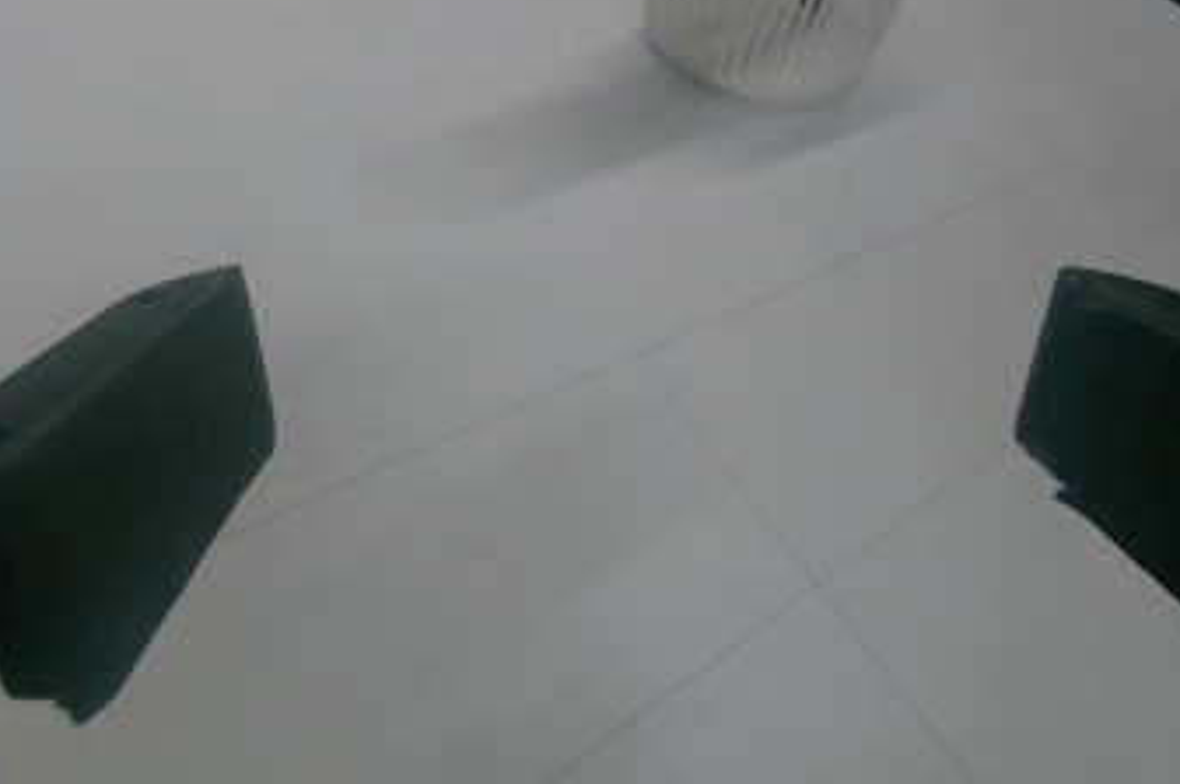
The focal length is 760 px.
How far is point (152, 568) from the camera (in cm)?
6.7
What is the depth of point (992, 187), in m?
0.359
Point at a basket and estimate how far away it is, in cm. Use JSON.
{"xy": [775, 8], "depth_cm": 31.9}
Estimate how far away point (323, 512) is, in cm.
20.4
